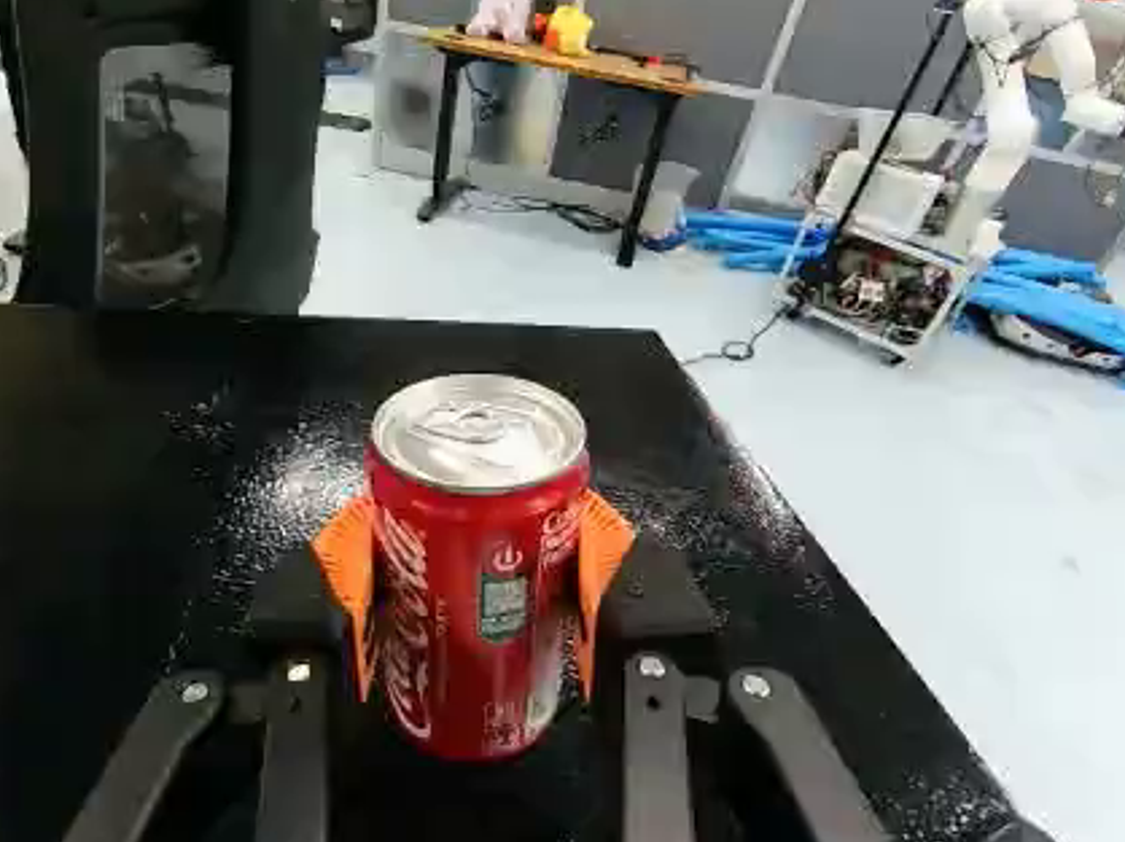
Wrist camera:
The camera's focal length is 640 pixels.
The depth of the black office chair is fifty-one centimetres.
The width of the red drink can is five centimetres.
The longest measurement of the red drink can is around eleven centimetres.
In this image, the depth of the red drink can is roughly fifteen centimetres.
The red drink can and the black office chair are fifty-one centimetres apart.
